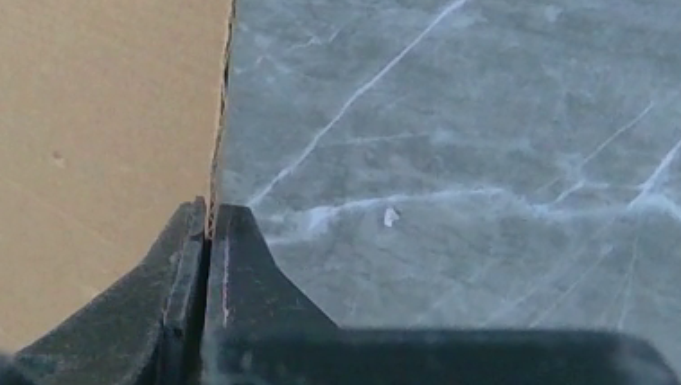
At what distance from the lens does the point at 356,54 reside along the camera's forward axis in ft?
1.23

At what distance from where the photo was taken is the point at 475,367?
35 millimetres

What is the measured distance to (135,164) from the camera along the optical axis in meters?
0.20

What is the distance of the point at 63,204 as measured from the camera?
8.69 inches

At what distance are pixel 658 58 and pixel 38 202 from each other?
0.886ft

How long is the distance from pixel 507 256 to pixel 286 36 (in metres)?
0.15

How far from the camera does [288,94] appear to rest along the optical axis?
1.218ft

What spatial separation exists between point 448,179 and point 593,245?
6.4cm

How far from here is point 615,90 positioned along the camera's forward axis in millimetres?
353

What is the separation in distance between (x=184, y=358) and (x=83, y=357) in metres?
0.01

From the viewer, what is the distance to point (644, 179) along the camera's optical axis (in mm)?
339

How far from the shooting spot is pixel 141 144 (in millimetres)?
193

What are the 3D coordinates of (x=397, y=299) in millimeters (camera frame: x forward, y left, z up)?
(334, -22, -44)

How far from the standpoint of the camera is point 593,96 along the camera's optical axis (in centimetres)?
35.3

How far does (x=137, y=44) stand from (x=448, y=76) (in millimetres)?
211

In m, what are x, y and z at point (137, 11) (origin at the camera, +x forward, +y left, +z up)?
(0.173, 0.047, 0.042)

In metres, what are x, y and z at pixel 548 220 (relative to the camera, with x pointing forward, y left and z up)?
(0.338, -0.085, -0.011)

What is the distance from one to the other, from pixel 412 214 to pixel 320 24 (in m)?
0.11
